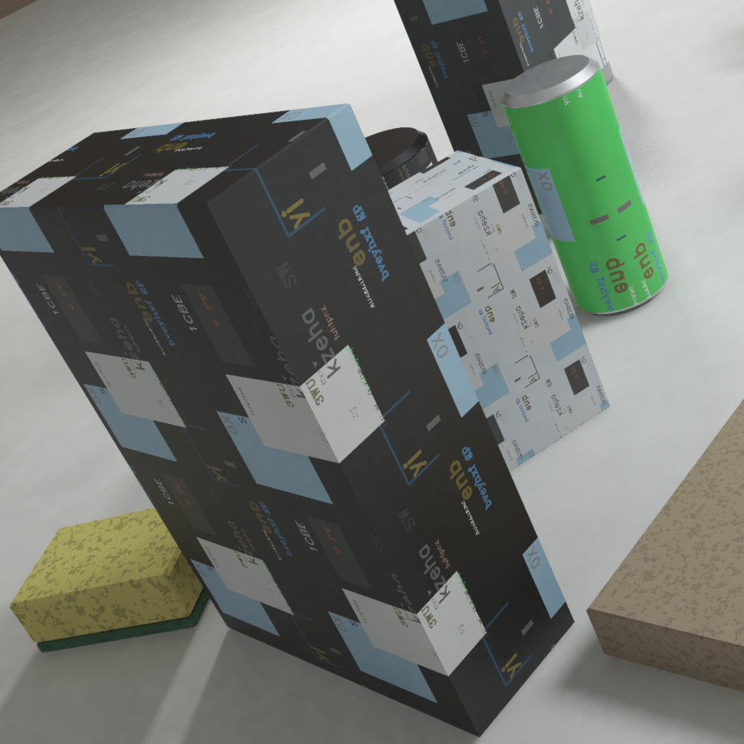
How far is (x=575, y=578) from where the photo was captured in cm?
49.3

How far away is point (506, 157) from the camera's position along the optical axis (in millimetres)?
760

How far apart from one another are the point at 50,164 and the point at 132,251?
0.10 metres

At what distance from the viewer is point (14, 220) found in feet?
1.44

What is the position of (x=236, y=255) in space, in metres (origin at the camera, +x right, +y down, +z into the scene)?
(-0.039, -0.034, 0.349)

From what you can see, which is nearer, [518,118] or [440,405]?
[440,405]

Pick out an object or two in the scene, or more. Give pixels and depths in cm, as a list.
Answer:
- sponge [108,584]: 57.0 cm

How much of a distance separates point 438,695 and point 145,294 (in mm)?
180

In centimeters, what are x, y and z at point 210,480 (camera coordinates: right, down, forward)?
(-6.2, 4.2, 46.4)

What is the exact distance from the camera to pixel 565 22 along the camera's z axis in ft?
2.46

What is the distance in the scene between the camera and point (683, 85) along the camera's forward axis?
914mm

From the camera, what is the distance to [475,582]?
1.411ft

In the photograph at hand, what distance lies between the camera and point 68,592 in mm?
578

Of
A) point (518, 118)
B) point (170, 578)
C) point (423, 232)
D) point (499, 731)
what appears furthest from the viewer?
point (518, 118)

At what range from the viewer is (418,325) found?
0.40m

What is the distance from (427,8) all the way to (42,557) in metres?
0.39

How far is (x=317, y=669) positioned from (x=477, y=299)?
17.6cm

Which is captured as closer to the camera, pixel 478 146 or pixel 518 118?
pixel 518 118
